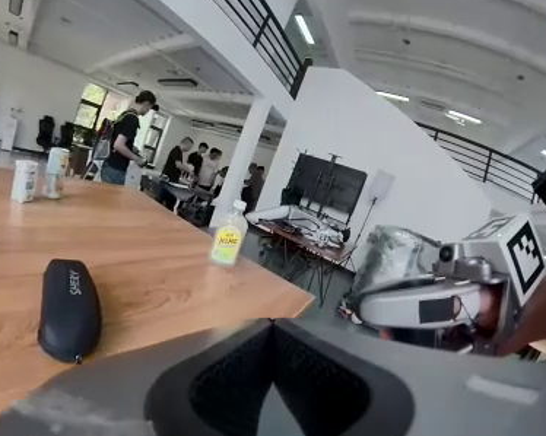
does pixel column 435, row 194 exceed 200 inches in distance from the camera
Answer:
no
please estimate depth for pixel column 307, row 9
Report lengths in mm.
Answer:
3355 millimeters
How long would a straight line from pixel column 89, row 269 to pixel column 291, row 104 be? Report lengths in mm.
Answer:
4149 millimeters
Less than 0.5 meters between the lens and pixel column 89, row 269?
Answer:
yes
